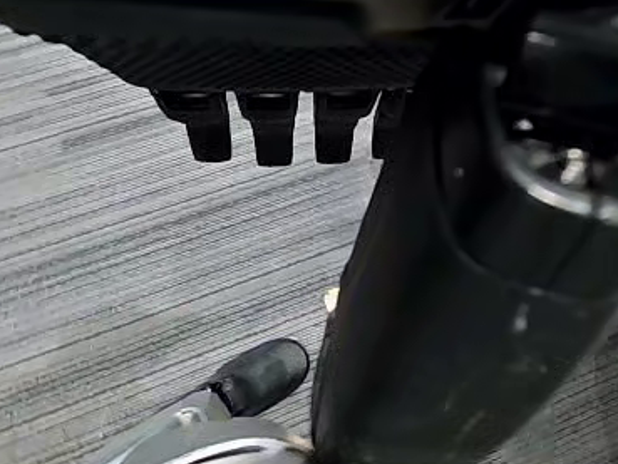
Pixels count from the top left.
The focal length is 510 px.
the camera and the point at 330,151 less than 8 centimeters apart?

no

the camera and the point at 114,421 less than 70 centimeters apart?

yes

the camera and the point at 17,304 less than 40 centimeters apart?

no

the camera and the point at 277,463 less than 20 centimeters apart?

yes

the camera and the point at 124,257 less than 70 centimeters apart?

yes

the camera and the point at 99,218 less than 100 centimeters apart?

yes

